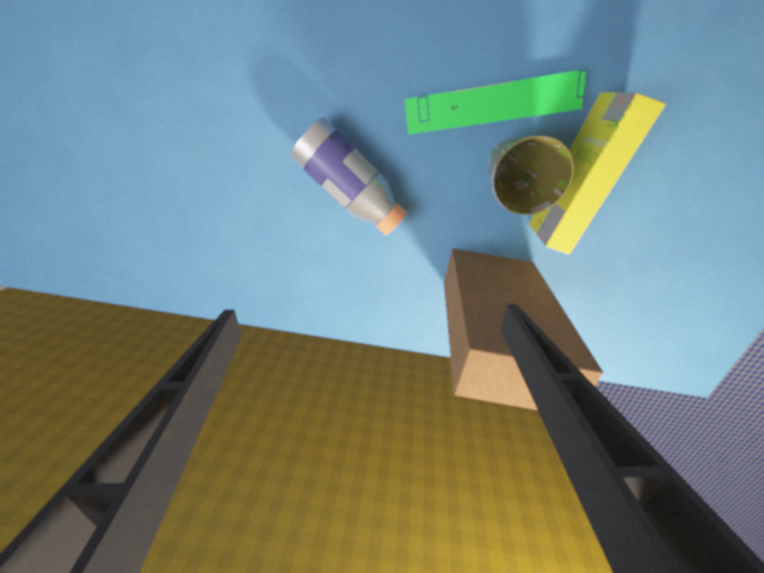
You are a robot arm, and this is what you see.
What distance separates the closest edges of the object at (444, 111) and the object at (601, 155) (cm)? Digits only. 1.1
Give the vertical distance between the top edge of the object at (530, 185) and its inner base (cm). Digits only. 7.2
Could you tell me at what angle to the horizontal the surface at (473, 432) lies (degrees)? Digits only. 90
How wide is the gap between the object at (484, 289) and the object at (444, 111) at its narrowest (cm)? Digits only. 11.9
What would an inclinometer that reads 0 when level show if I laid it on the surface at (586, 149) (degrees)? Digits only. 90
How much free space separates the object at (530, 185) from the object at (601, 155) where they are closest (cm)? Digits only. 1.8
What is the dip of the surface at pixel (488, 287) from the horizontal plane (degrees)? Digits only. 90
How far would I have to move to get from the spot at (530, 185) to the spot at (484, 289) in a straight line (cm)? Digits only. 10.2
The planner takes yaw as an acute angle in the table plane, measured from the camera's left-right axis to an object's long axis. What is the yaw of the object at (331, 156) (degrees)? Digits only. 44
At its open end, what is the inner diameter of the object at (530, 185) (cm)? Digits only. 5.5
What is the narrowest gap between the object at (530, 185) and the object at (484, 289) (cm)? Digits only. 6.7
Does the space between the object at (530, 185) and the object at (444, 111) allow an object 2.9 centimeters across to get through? No.
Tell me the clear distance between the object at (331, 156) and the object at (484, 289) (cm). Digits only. 6.6
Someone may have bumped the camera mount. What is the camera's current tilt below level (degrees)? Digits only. 60
